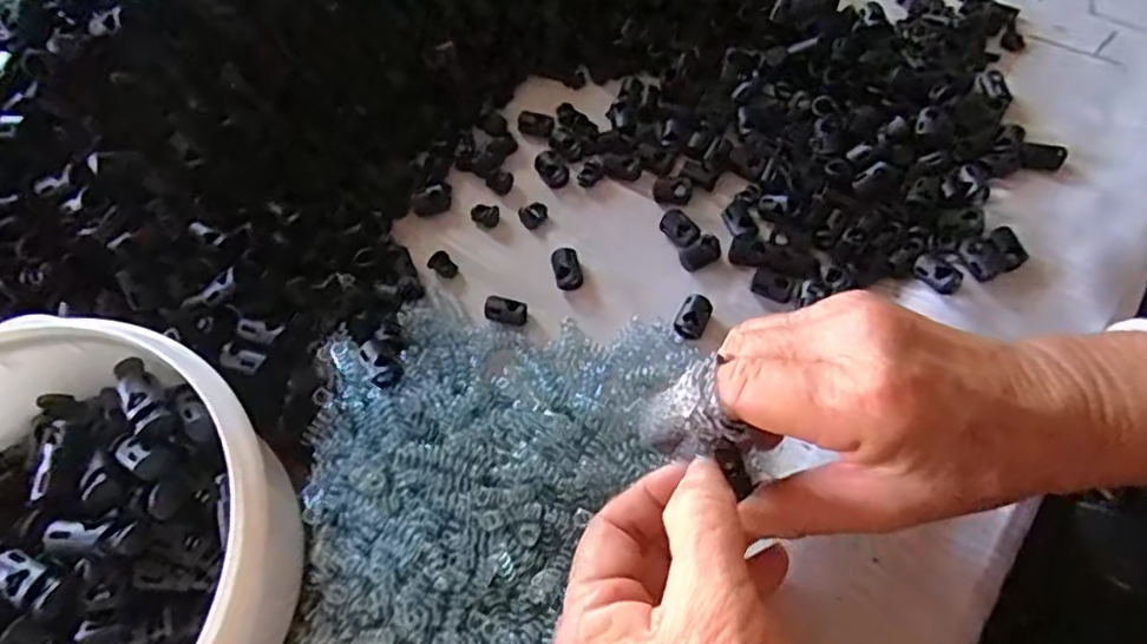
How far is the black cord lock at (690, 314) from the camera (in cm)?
32.6
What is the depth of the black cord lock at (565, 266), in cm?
34.1
